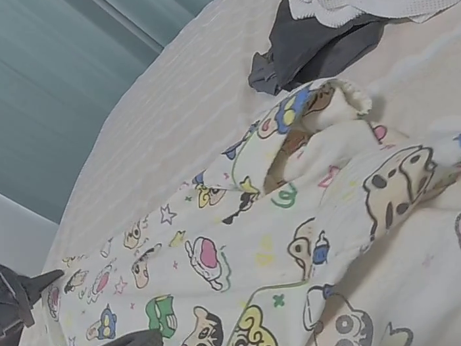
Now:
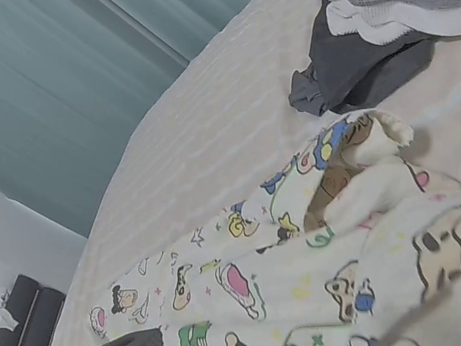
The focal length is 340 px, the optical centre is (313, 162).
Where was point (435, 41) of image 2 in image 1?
[385, 23]
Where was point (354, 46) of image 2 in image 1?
[310, 29]
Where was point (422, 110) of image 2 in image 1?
[367, 85]
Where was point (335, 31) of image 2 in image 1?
[295, 15]
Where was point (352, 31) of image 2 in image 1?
[310, 15]
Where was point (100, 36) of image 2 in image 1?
[75, 21]
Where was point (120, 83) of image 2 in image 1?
[94, 68]
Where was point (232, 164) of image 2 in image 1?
[195, 143]
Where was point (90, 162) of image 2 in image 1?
[64, 149]
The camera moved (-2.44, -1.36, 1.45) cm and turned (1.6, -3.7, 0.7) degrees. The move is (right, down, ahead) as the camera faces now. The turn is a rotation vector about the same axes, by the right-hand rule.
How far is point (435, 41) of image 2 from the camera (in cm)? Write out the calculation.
Same point in image 1: (385, 23)
Lens distortion: too large to triangulate
Depth ≈ 27.9 cm
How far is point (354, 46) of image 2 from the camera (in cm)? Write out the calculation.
Same point in image 1: (310, 29)
Lens distortion: too large to triangulate
Depth ≈ 34.0 cm
